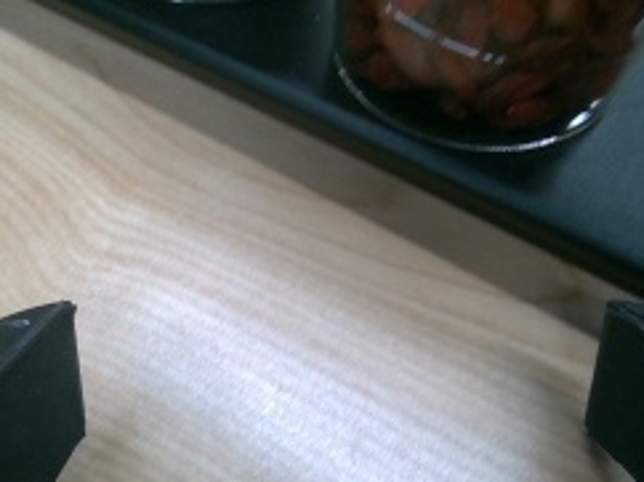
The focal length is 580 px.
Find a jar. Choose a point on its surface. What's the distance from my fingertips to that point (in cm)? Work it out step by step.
Where the fingertips would meet: at (332, 320), depth ≈ 11.2 cm
Jar: at (485, 51), depth ≈ 10.3 cm
Forward = object depth - fingertip depth = 10.3 - 11.2 = -0.9 cm
Right of the fingertips ≈ 2.7 cm
Down from the fingertips ≈ -4.8 cm
Total distance = √(forward² + right² + down²) = √((-0.9)² + 2.7² + (-4.8)²) = 5.6 cm
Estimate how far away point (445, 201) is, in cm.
12.6
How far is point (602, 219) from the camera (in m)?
0.11
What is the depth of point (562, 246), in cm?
10.4
